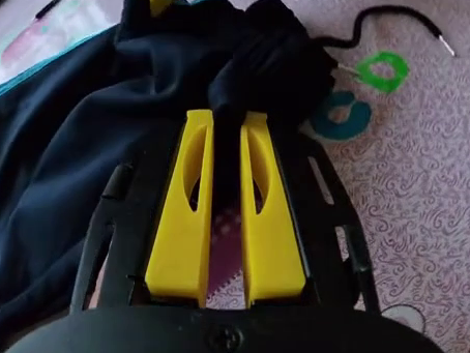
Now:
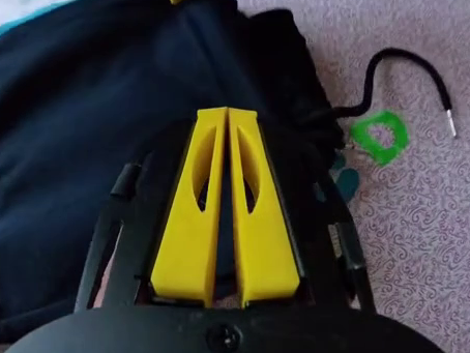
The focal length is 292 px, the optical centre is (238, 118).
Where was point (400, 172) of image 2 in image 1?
[408, 94]
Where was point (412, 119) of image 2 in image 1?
[408, 52]
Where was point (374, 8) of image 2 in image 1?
out of view
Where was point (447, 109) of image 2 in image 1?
[439, 36]
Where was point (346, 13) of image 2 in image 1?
out of view
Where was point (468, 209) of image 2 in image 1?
out of view
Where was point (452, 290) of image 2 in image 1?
out of view
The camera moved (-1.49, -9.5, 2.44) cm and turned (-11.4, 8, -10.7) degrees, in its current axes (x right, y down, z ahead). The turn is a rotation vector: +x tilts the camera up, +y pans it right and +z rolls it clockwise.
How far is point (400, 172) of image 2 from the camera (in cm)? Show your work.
In image 1: (408, 94)
Lens distortion: too large to triangulate
Estimated depth ≈ 23.7 cm
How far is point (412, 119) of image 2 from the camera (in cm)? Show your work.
In image 1: (408, 52)
Lens distortion: too large to triangulate
Estimated depth ≈ 25.5 cm
